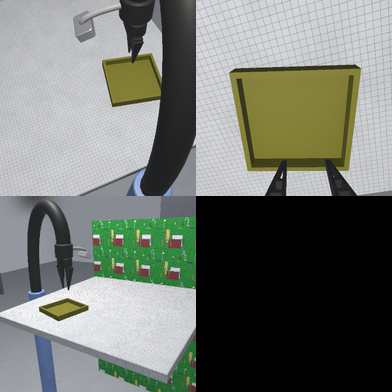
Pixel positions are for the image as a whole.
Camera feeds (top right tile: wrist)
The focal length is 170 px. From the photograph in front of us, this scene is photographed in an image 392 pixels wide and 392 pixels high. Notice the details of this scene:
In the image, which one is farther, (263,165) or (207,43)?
(263,165)

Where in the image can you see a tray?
(296, 115)

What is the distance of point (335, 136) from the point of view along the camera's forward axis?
0.848ft

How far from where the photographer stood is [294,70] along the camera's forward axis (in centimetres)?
20.0

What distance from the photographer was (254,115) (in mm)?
247

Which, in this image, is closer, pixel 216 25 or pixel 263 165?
pixel 216 25

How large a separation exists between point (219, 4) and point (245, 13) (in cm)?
3.0

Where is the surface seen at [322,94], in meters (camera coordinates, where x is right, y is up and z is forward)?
(0.039, 0.004, 0.232)

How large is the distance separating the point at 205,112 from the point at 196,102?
0.74 inches

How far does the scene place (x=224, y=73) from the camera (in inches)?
8.89

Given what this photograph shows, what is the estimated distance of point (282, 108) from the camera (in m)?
0.242

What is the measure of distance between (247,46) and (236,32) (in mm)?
20

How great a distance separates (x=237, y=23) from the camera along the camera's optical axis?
0.660 feet

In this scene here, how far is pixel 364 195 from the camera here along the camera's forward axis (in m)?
1.442

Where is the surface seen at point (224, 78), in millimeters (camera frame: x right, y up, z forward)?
(-93, 27, 228)

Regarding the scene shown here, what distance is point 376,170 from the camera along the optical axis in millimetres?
287

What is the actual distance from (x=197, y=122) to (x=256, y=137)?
9.3cm
